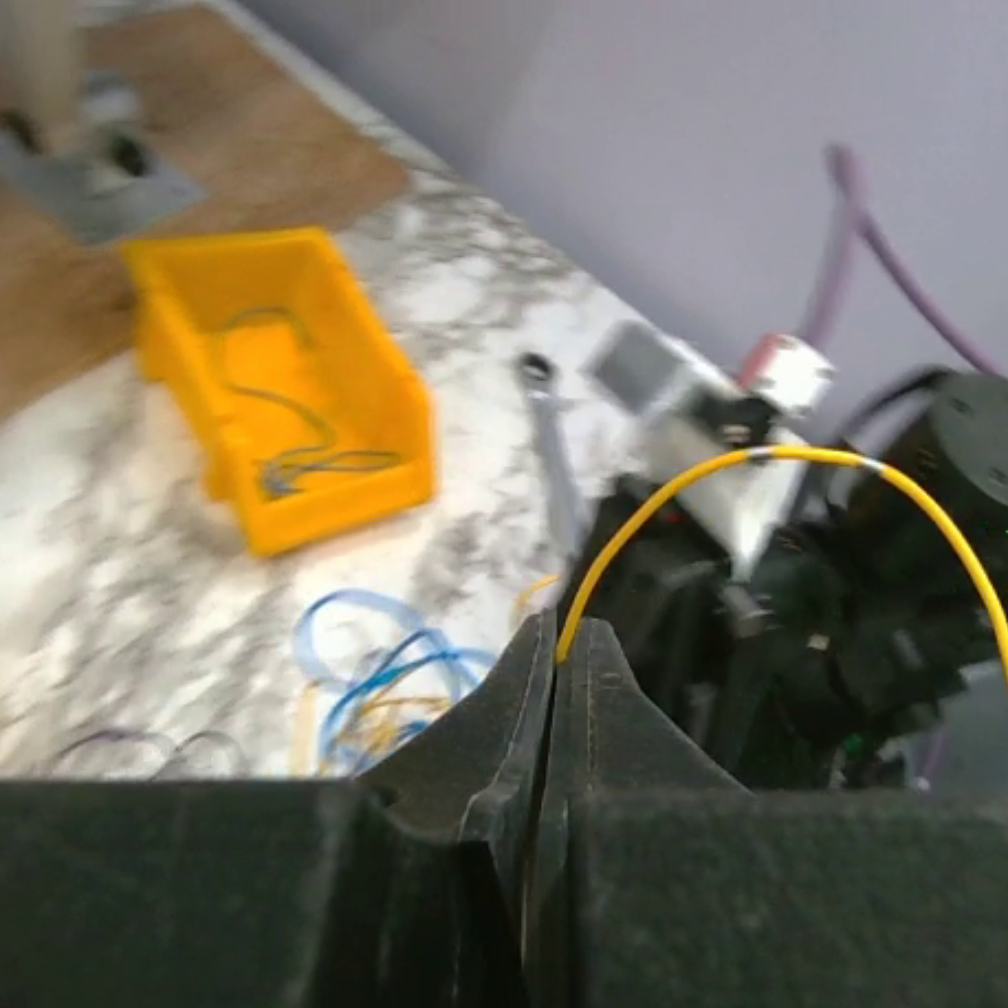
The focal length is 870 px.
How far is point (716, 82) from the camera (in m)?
0.656
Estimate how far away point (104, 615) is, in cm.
43.8
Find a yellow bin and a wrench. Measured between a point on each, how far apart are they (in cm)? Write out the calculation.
Yellow bin: at (289, 379), depth ≈ 56.1 cm
Wrench: at (535, 368), depth ≈ 67.5 cm
Gap across the image ≈ 15.4 cm
Depth gap = 67.5 − 56.1 = 11.4 cm
Distance = √(gap across the image² + depth gap²) = √(15.4² + 11.4²) = 19.2 cm
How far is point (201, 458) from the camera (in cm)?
50.5
